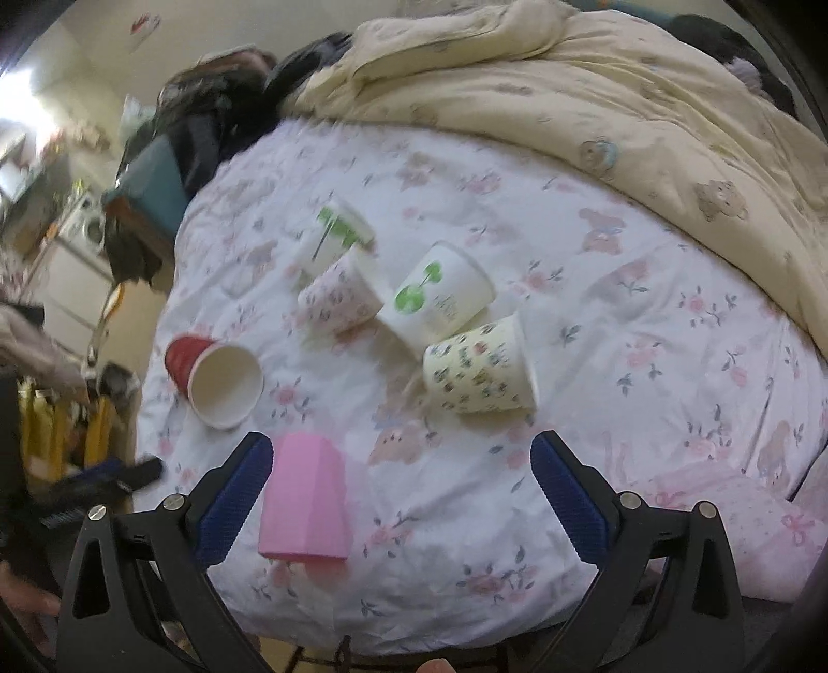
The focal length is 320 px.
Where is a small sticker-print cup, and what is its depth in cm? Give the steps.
Pixel: (352, 290)
Edge pixels: (323, 272), (365, 321)
Size in the image = √((365 - 323)² + (321 - 272)²) = 65 px
True size ≈ 5.7 cm
Distance from the camera = focal length × true size / size in the image = 320 × 5.7 / 65 = 28.1 cm
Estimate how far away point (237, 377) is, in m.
0.309
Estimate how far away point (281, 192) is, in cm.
48.0
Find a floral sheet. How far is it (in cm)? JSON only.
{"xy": [438, 550], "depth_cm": 18.7}
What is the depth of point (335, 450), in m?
0.249
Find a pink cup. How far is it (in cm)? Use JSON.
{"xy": [303, 526], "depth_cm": 17.6}
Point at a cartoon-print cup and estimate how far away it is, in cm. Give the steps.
Pixel: (478, 370)
Edge pixels: (466, 331), (489, 410)
Size in the image = √((489 - 466)² + (410 - 331)²) = 82 px
True size ≈ 5.5 cm
Distance from the camera = focal length × true size / size in the image = 320 × 5.5 / 82 = 21.5 cm
